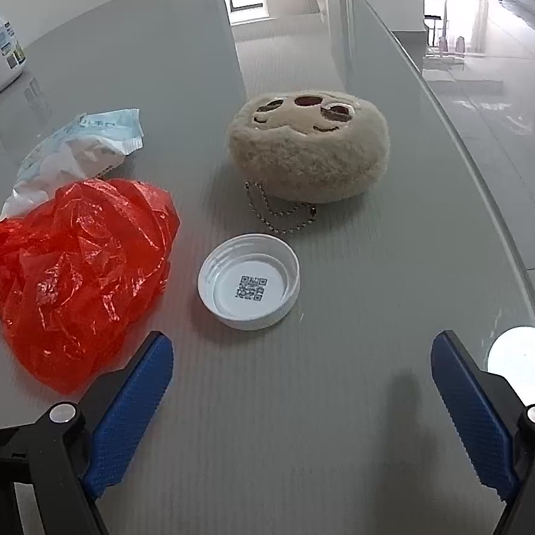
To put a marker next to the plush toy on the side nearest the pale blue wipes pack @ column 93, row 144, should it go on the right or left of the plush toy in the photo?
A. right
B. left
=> B
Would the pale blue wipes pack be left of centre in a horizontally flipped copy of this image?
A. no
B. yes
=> A
